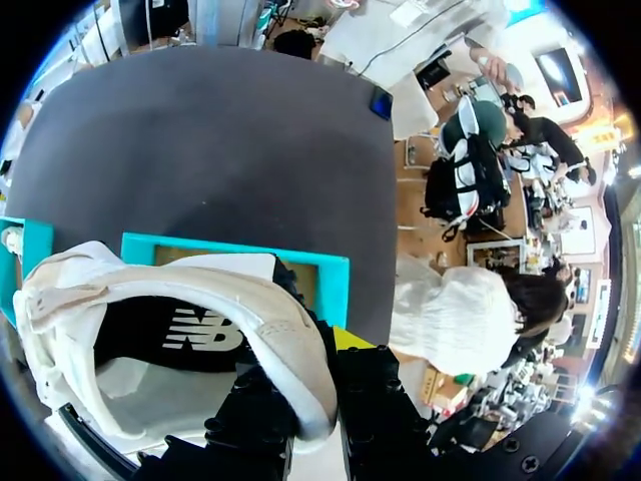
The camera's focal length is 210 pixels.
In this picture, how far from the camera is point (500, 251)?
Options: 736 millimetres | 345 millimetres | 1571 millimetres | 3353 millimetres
1571 millimetres
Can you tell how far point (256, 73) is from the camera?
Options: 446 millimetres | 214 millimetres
446 millimetres
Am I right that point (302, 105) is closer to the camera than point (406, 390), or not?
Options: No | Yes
Yes
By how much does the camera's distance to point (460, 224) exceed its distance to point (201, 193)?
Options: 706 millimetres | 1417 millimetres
706 millimetres
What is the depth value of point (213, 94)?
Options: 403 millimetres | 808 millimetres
403 millimetres
